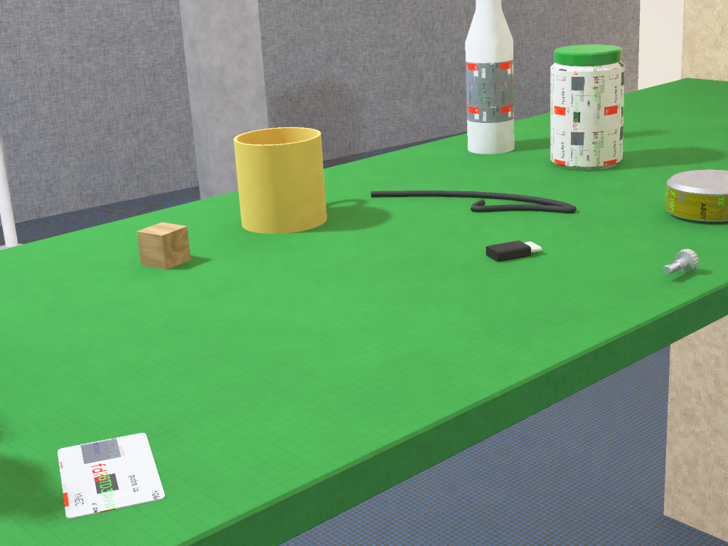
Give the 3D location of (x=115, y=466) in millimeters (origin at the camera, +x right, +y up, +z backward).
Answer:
(-147, -114, -636)

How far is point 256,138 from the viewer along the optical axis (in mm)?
1127

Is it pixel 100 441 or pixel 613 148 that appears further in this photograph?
pixel 613 148

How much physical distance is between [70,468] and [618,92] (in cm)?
82.4

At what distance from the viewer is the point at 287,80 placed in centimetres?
507.0

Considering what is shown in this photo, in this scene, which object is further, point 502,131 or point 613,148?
point 502,131

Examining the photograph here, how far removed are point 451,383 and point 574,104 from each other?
604mm

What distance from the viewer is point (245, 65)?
401.4 centimetres

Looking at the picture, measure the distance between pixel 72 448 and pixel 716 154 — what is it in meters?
0.913

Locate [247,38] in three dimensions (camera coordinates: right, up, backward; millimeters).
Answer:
(-435, 872, -3993)

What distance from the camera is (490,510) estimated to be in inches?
85.52

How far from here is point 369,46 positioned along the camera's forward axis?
5.285m

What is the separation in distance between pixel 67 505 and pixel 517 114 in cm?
553.6

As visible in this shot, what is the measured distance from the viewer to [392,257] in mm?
986

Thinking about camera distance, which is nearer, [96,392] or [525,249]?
[96,392]

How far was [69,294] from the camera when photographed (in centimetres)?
93.8

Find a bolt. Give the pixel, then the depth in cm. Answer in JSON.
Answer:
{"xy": [682, 262], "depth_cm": 89.2}

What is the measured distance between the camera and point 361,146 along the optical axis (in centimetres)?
540.1

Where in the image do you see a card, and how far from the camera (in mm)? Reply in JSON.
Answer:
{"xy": [109, 475], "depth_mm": 625}
